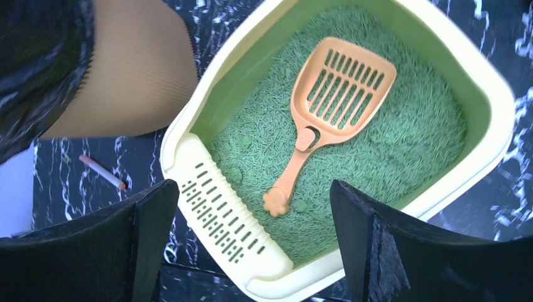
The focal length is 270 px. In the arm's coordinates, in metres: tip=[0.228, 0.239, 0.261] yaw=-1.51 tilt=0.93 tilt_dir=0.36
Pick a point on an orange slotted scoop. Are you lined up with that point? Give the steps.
Orange slotted scoop: pixel (347, 77)
Going straight down, the gripper lands at: (324, 166)
Error right in the picture ≈ 0.032 m
Error up in the picture ≈ 0.113 m
Picture right, in the arm's axes = (cos(yaw), sin(yaw)) = (cos(-1.51), sin(-1.51)) = (0.061, -0.998)
Picture up, in the arm's axes = (-sin(yaw), cos(yaw)) = (0.998, 0.061)
Move = error right × picture right + error up × picture up = 0.032 × (0.061, -0.998) + 0.113 × (0.998, 0.061) = (0.115, -0.025) m
Goal = tip + move = (0.228, 0.239) + (0.115, -0.025) = (0.343, 0.214) m
Distance to move = √(0.115² + (-0.025)²) = 0.118 m
Lined up (within 0.02 m)? 0.118 ≥ 0.02, so no
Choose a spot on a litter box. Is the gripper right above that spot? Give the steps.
Litter box: pixel (254, 262)
Going straight down, the gripper lands at: (324, 166)
Error right in the picture ≈ -0.072 m
Error up in the picture ≈ -0.111 m
Picture right, in the arm's axes = (cos(yaw), sin(yaw)) = (cos(-1.51), sin(-1.51)) = (0.061, -0.998)
Picture up, in the arm's axes = (-sin(yaw), cos(yaw)) = (0.998, 0.061)
Move = error right × picture right + error up × picture up = -0.072 × (0.061, -0.998) + (-0.111) × (0.998, 0.061) = (-0.115, 0.065) m
Goal = tip + move = (0.228, 0.239) + (-0.115, 0.065) = (0.113, 0.304) m
Distance to move = √((-0.115)² + 0.065²) = 0.132 m
Lined up (within 0.02 m)? 0.132 ≥ 0.02, so no
